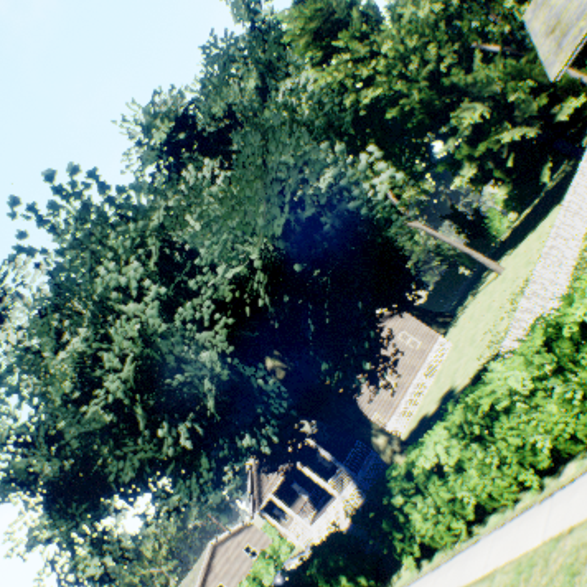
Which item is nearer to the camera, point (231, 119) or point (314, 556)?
point (314, 556)

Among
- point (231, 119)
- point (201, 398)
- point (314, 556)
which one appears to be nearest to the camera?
point (201, 398)

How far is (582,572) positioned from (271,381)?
5.85 metres

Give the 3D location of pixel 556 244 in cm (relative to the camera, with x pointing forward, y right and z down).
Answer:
(2190, 1018, -191)

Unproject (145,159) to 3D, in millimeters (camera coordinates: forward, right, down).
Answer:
(56658, -16394, -14755)

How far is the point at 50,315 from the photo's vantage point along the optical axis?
11400mm

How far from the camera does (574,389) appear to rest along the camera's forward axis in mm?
9831

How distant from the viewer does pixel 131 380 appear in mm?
10125

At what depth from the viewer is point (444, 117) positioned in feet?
133

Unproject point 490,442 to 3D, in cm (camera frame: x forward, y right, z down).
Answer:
(1170, 413, 318)

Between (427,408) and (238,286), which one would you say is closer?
(238,286)

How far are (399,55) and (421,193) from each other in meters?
10.5

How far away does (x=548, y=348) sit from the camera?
31.5 ft

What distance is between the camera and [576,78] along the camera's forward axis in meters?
36.8

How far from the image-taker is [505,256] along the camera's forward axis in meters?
48.2

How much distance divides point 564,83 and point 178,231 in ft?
101

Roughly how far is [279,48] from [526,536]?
50195 mm

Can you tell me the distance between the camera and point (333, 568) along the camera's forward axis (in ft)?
53.5

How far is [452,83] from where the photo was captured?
3875cm

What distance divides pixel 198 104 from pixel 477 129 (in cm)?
2558

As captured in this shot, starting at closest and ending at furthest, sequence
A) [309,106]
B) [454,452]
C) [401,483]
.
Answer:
[454,452] → [401,483] → [309,106]

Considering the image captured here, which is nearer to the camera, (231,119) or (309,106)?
(309,106)

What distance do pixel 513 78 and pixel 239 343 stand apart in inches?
1268
